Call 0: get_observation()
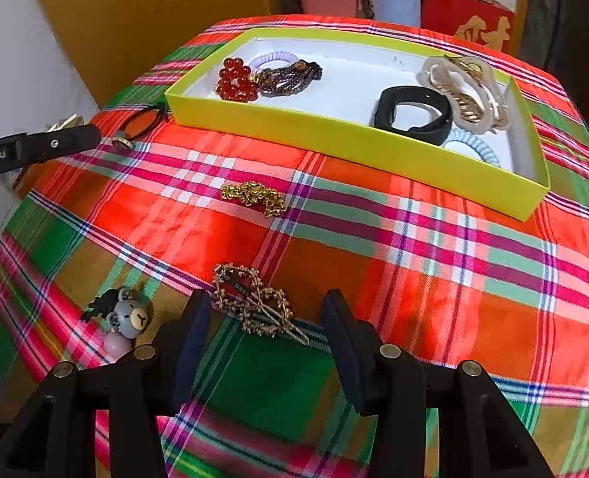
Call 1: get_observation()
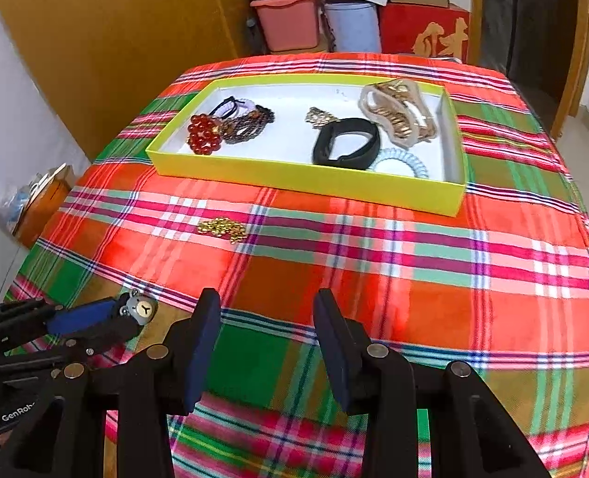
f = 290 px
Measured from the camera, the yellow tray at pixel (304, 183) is 214mm away.
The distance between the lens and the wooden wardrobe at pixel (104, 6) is 464mm.
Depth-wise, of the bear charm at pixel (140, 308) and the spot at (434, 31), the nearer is the bear charm at pixel (140, 308).
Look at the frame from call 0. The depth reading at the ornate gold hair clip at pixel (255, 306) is 132mm.
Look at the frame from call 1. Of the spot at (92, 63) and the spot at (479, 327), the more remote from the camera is the spot at (92, 63).
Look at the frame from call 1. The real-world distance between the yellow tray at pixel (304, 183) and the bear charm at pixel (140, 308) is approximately 151mm.
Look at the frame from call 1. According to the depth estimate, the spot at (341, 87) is 284mm from the camera.
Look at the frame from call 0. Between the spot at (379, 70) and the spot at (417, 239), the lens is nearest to the spot at (417, 239).
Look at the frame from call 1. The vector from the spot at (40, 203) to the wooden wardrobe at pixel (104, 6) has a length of 635mm.
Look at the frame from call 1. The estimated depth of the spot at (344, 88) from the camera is 284mm.
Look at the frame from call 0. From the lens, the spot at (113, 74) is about 753mm away.
